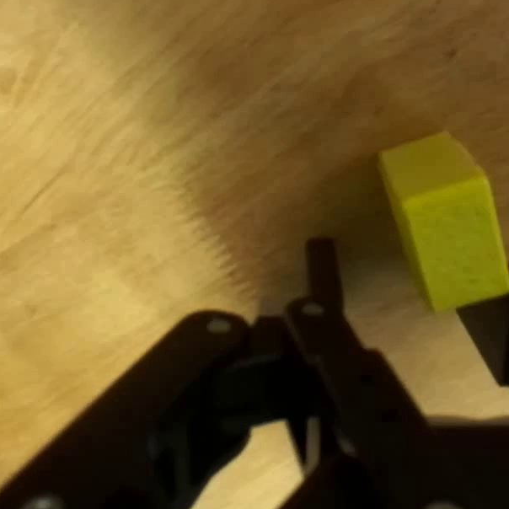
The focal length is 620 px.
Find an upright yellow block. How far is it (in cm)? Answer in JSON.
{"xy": [458, 238], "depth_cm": 12.7}
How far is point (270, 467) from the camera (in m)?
0.20
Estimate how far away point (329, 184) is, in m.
0.16
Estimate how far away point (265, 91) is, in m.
0.15
